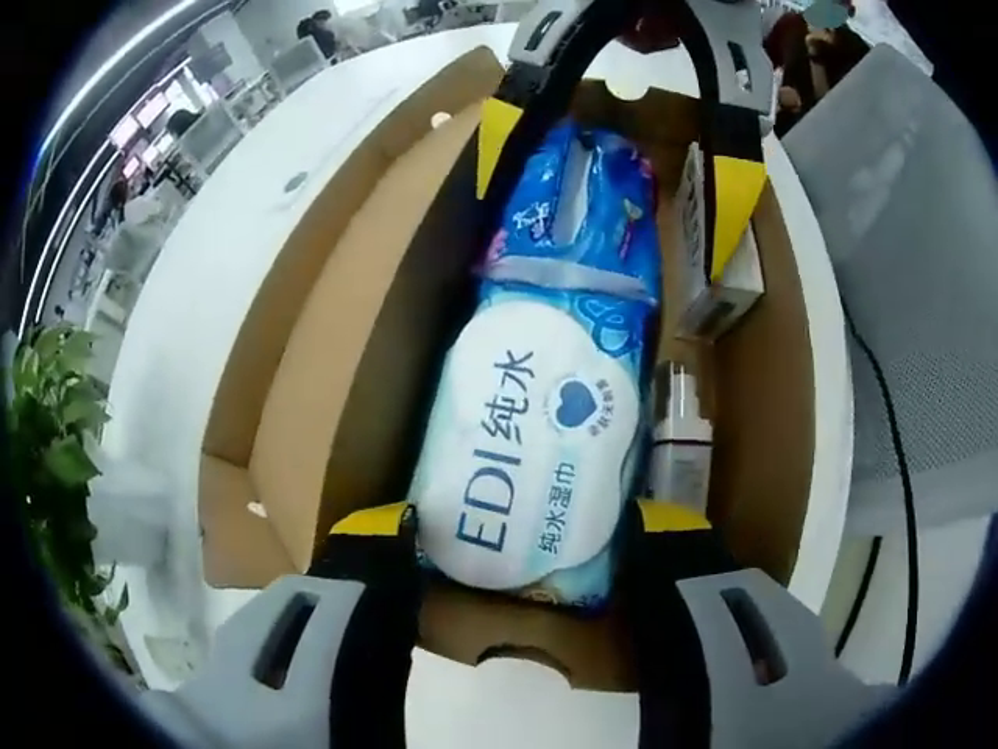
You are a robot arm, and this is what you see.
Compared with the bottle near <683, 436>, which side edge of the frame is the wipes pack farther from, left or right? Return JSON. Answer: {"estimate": "right"}
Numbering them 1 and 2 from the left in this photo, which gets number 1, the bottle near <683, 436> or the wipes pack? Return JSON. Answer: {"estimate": "the wipes pack"}
